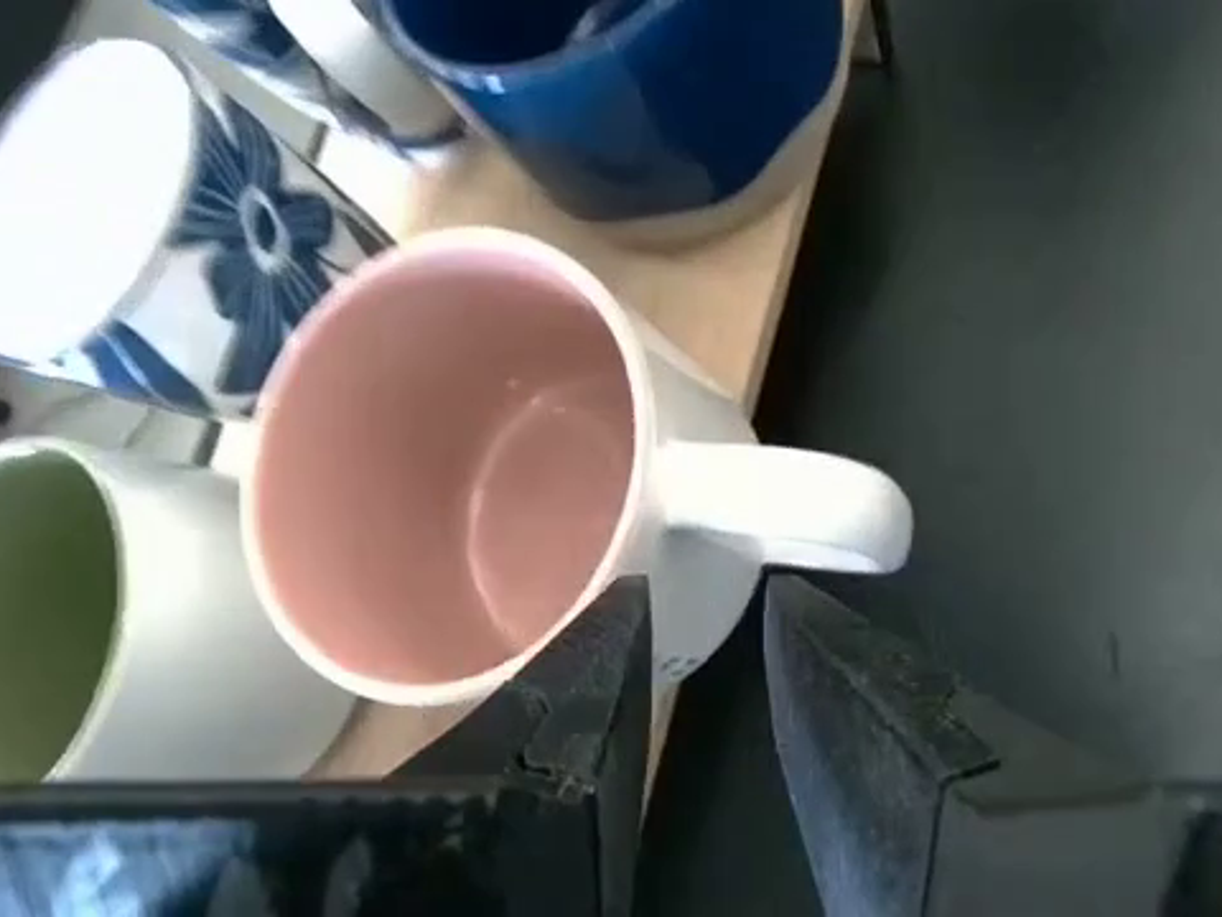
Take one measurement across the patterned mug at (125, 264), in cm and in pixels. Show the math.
True size ≈ 7.7 cm
Edges: (36, 371), (250, 115)
Apparent size = √((250 - 36)² + (371 - 115)²) = 334 px
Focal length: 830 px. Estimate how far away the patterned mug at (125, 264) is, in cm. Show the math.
Depth = focal length · true size / apparent size = 830 · 7.7 / 334 = 19.1 cm
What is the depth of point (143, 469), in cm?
21.1
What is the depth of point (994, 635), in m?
0.24
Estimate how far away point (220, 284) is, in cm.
19.1
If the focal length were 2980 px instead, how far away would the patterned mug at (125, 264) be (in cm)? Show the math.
Depth = focal length · true size / apparent size = 2980 · 7.7 / 334 = 68.7 cm
